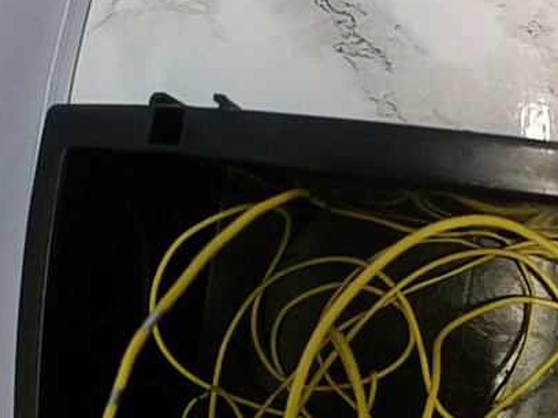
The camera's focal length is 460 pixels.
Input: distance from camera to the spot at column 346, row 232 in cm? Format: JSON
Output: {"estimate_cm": 14.6}
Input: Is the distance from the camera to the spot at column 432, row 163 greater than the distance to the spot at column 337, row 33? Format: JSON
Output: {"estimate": false}
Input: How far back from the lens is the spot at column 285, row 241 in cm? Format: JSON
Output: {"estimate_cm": 15.2}
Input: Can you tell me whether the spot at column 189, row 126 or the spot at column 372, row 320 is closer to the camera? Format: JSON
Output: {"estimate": "spot at column 189, row 126"}
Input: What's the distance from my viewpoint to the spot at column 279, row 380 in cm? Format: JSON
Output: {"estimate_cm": 14.9}
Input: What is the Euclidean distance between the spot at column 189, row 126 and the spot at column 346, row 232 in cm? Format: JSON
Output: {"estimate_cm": 7.8}
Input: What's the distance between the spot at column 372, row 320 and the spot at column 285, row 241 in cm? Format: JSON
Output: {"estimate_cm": 3.9}
